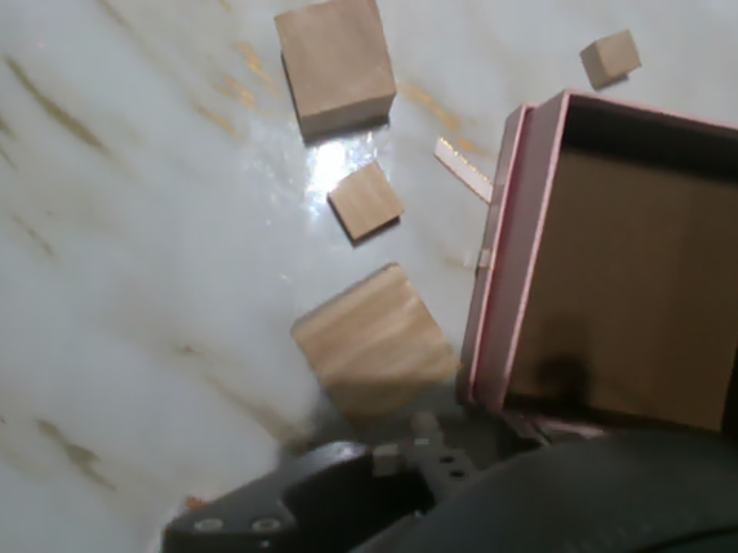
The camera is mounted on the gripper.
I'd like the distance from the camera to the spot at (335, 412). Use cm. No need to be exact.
It's about 38 centimeters away.
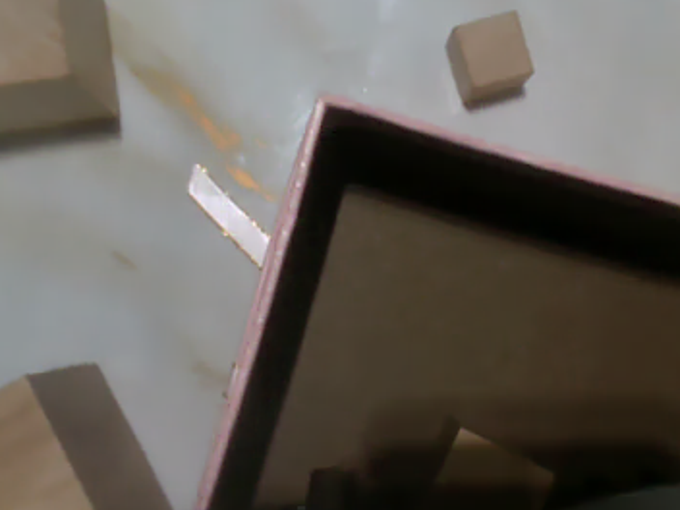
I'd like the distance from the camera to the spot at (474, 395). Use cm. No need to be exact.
It's about 27 centimeters away.
